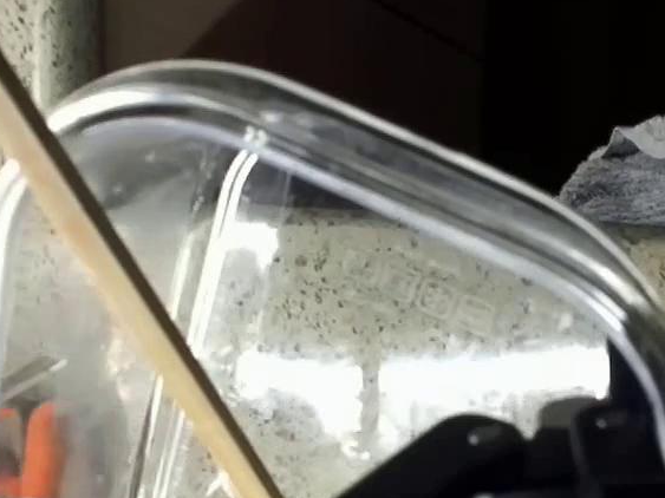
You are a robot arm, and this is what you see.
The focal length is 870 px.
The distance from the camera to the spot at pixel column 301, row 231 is 39 cm.
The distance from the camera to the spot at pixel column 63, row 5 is 44 cm.
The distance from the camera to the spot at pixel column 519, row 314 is 35 cm.
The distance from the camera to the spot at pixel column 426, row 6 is 93 cm.
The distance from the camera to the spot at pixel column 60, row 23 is 45 cm.
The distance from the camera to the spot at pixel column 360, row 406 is 38 cm.
